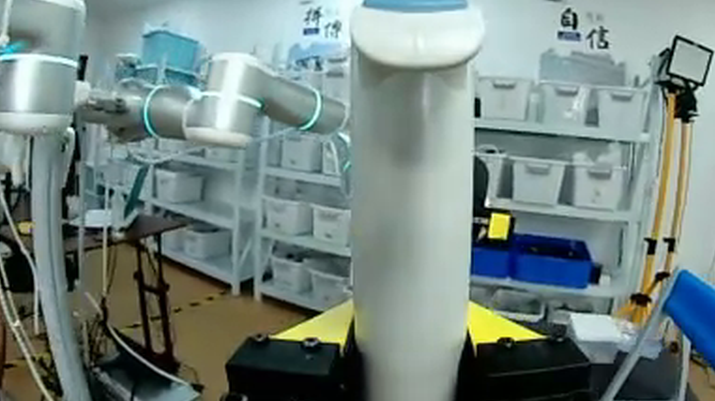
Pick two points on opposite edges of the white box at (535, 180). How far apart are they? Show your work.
Actual size ~ 25.1 cm
Opposite edges: (513, 180), (562, 180)
Size in pixels = 562 - 513 = 49 px
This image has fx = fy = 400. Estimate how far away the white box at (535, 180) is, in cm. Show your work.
Distance from the camera = focal length * actual size / size in pixels = 400 * 25.1 / 49 = 204.9 cm
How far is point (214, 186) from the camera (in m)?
3.215
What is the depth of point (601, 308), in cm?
222.9
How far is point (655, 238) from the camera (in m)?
1.670
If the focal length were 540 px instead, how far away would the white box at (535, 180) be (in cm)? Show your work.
Distance from the camera = focal length * actual size / size in pixels = 540 * 25.1 / 49 = 276.6 cm
